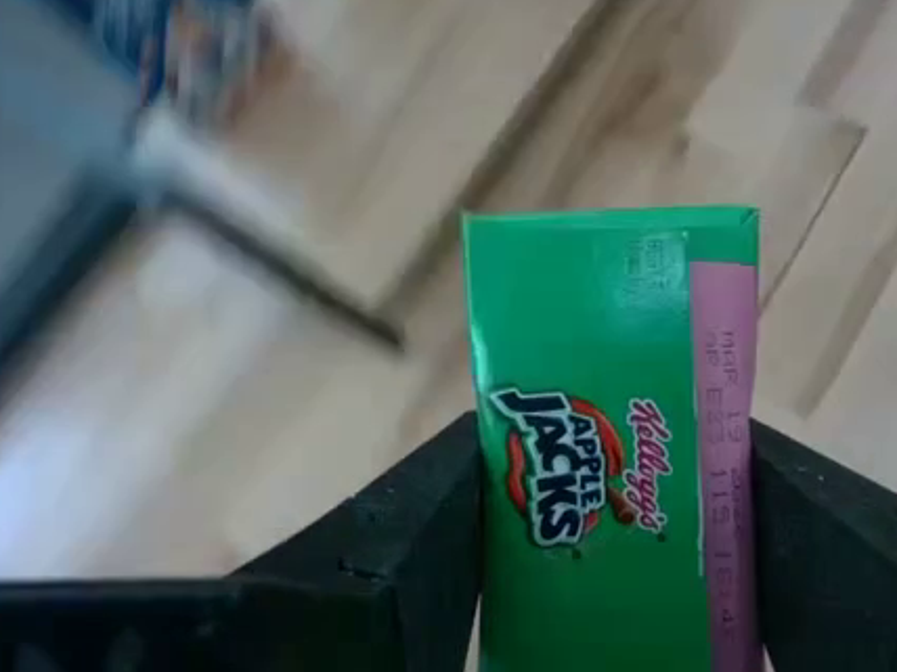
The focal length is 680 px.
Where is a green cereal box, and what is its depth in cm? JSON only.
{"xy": [610, 292], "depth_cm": 8.3}
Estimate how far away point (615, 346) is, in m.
0.084
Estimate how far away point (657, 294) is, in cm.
8.3
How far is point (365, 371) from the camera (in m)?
0.364
